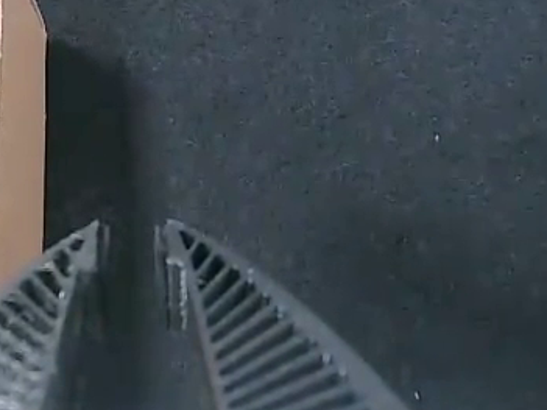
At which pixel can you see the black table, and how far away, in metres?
(393, 22), 0.237 metres

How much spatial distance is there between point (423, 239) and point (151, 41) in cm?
11.0

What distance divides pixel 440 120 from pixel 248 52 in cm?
6.5

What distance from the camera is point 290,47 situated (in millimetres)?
233

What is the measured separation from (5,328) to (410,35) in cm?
17.3

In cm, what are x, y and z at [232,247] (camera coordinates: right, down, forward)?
(-1.2, 1.2, 20.5)

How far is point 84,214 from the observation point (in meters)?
0.208

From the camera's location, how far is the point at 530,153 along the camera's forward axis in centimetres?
21.7

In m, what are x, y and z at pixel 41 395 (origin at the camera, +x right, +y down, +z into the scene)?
(-0.031, 0.025, 0.093)

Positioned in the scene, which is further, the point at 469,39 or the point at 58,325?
the point at 469,39

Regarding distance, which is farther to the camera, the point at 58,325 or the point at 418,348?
the point at 418,348

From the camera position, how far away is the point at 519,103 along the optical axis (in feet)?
0.738

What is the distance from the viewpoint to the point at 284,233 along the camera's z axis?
20.6cm

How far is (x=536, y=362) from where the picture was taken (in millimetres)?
193

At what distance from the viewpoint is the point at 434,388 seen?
0.190 m

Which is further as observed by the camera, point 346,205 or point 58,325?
point 346,205

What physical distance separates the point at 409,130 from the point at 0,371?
0.506ft

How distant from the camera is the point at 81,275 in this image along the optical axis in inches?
4.69
